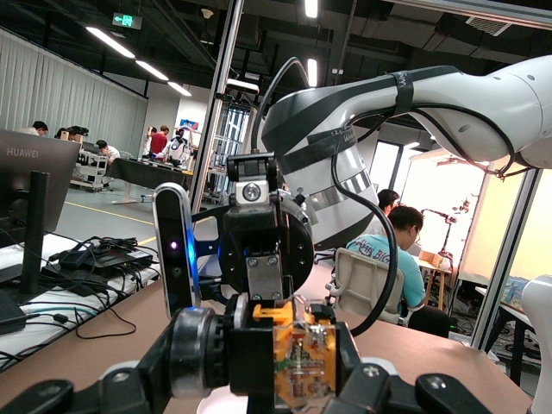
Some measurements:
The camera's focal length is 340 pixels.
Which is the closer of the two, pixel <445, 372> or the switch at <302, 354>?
the switch at <302, 354>
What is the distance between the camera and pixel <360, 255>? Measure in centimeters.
approx. 204.7 cm
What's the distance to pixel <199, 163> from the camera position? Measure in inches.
approx. 53.3 in
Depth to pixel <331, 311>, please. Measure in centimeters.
approx. 13.9 cm
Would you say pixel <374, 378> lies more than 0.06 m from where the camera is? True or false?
true
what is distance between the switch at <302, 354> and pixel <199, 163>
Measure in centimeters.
approx. 129.7 cm
